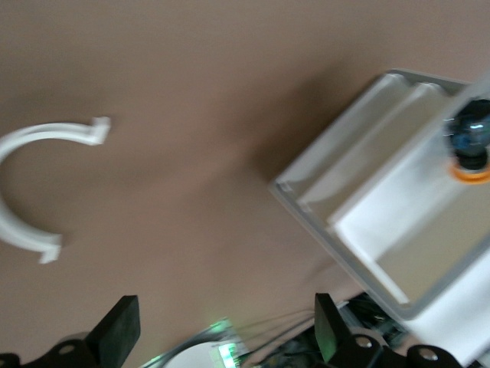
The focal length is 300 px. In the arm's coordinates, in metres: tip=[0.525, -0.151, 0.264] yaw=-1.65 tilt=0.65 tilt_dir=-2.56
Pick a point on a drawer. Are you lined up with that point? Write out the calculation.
Drawer: pixel (367, 222)
Going straight down, the gripper lands at: (145, 129)
Error right in the picture ≈ 0.221 m
Error up in the picture ≈ -0.101 m
Picture right, in the arm's axes = (cos(yaw), sin(yaw)) = (cos(-1.65), sin(-1.65)) = (-0.079, -0.997)
Picture up, in the arm's axes = (-sin(yaw), cos(yaw)) = (0.997, -0.079)
Move = error right · picture right + error up · picture up = 0.221 · (-0.079, -0.997) + (-0.101) · (0.997, -0.079) = (-0.118, -0.212) m
New position = tip + move = (0.525, -0.151) + (-0.118, -0.212) = (0.407, -0.363) m
Distance to move = √((-0.118)² + (-0.212)²) = 0.243 m
Lined up (within 0.02 m)? 0.243 ≥ 0.02, so no
